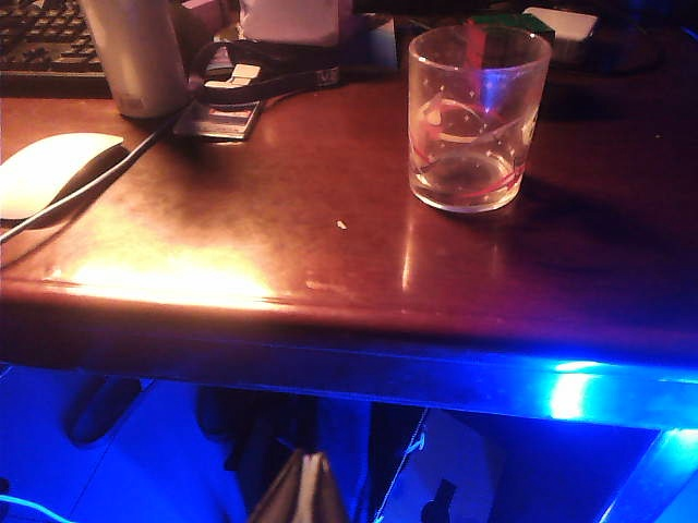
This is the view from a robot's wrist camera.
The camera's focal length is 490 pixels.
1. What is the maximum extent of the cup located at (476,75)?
approx. 115 mm
